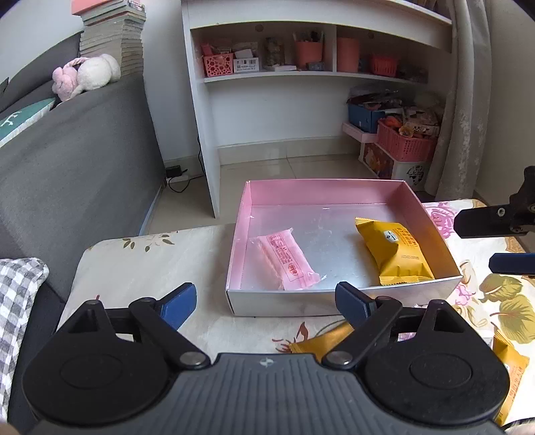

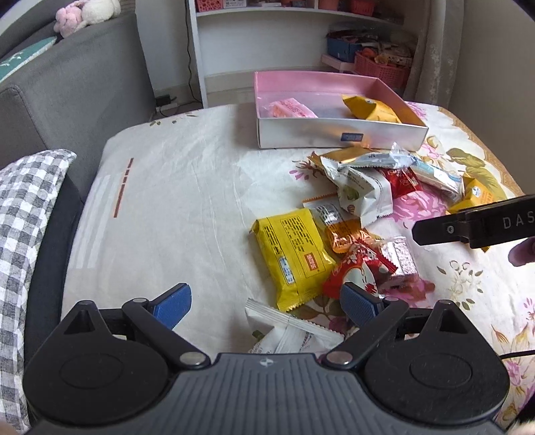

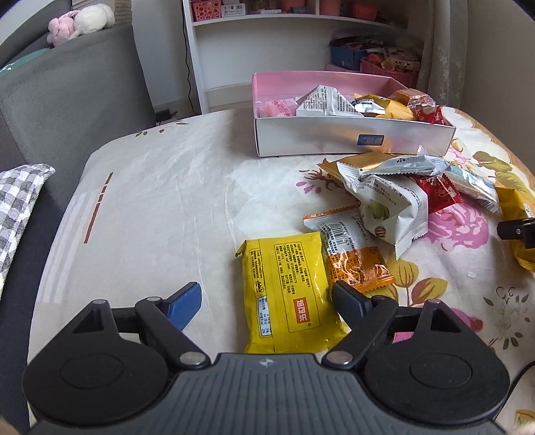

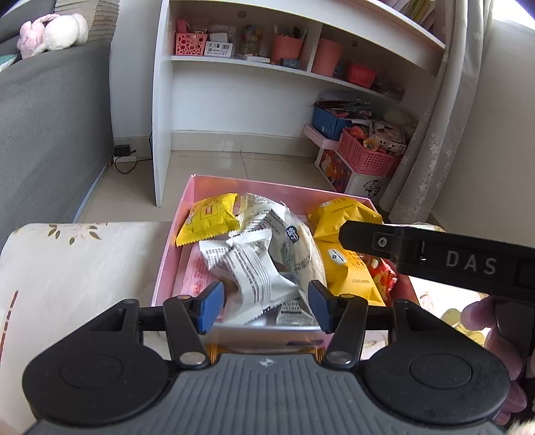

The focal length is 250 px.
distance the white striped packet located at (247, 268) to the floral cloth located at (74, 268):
19.5 centimeters.
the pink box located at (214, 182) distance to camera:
31.0 centimeters.
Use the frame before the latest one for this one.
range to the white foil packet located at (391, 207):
16.2 centimeters.
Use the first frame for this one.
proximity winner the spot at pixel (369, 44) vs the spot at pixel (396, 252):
The spot at pixel (396, 252).
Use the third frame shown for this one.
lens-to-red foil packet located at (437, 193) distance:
18.1 centimeters.
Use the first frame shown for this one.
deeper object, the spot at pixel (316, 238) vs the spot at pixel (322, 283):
The spot at pixel (316, 238).
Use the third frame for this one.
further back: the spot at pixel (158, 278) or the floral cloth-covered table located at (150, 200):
The floral cloth-covered table located at (150, 200).
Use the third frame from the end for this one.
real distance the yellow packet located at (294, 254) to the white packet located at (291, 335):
7.7 centimeters.
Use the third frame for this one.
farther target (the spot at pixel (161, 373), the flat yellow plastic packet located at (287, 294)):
The flat yellow plastic packet located at (287, 294).
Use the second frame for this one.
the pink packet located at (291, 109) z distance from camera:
33.1 centimeters.
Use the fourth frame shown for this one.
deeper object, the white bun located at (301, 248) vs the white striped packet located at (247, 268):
The white bun.
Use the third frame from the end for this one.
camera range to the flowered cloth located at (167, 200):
27.1 centimeters.
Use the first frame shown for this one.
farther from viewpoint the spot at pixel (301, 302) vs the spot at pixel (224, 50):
The spot at pixel (224, 50).
